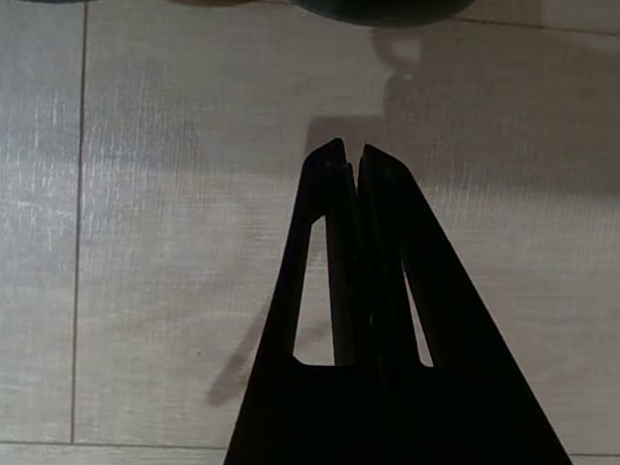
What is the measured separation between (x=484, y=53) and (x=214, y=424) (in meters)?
0.198

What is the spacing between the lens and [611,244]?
295 millimetres

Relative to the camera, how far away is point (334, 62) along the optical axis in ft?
0.865

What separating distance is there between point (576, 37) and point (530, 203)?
0.074m

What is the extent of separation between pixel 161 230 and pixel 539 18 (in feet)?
0.598

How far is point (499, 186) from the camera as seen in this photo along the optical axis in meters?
0.283

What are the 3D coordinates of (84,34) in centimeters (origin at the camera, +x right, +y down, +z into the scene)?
(-8.9, -7.8, 25.0)

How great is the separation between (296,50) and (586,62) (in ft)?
0.411

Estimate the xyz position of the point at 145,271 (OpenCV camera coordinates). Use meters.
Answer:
(-0.069, 0.016, 0.274)

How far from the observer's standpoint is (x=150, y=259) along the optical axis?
0.273 meters

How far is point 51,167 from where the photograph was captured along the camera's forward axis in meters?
0.260

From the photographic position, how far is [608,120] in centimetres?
28.3

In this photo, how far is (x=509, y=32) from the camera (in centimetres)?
27.0

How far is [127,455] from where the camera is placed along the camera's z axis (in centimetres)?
29.0

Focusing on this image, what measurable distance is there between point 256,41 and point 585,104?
144 millimetres

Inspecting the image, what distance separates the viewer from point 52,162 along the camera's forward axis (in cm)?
26.0

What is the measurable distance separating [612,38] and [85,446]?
0.288m

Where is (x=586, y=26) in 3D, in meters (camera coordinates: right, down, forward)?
(0.118, -0.088, 0.273)
